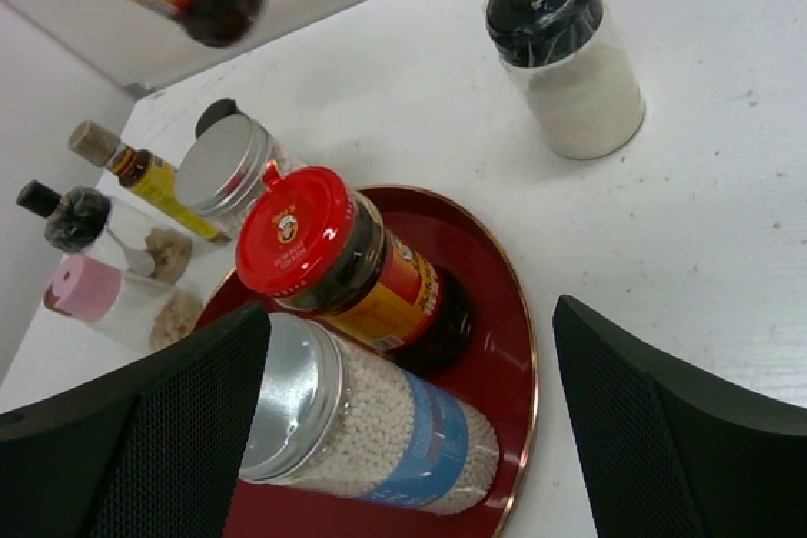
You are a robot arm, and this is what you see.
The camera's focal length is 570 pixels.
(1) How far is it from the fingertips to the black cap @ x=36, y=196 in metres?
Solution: Around 0.448 m.
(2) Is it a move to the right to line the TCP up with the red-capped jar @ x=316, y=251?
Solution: No.
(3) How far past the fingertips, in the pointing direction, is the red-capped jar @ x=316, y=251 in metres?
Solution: Around 0.069 m.
